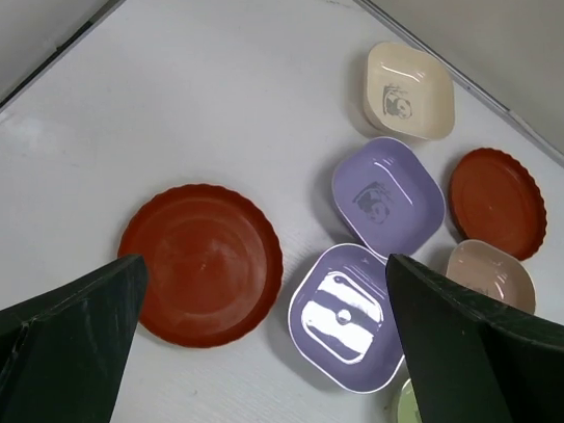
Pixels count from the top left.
Prompt: What's the distance from my viewpoint to point [133, 173]? Round it. Tell me briefly.
Response: Roughly 44 cm from the viewpoint.

Prompt: Work out how far point [48, 360] is from the camera's viewpoint. Round it. Answer in a sentence.
Response: Point [48, 360] sits about 9 cm away.

Prompt: What's the distance to point [542, 45] from the camera position? Round it. Answer in a sentence.
Response: I'd say 58 cm.

Prompt: Point [448, 316] to point [340, 270], how far? Round it. Tell me briefly.
Response: About 39 cm, straight-line.

